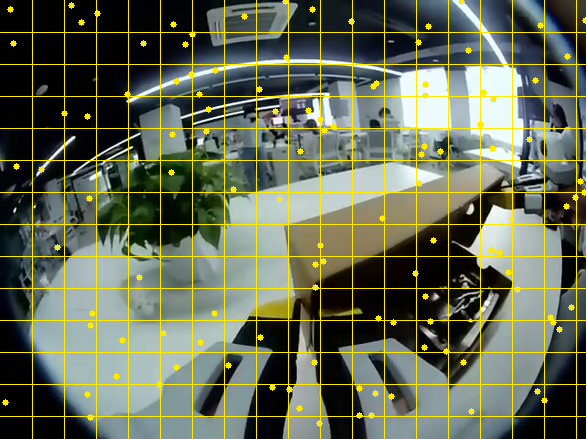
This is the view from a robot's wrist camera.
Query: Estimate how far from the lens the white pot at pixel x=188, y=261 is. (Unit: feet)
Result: roughly 1.2 ft
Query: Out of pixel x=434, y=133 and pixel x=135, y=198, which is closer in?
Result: pixel x=135, y=198
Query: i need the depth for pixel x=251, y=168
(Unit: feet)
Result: roughly 8.8 ft
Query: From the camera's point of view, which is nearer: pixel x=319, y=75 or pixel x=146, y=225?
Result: pixel x=146, y=225
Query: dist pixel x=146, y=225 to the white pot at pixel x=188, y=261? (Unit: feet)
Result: roughly 0.5 ft
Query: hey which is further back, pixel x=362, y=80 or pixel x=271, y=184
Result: pixel x=362, y=80
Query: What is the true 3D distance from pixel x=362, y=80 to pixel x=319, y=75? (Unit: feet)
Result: roughly 5.2 ft
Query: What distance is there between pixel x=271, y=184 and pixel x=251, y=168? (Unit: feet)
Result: roughly 1.9 ft
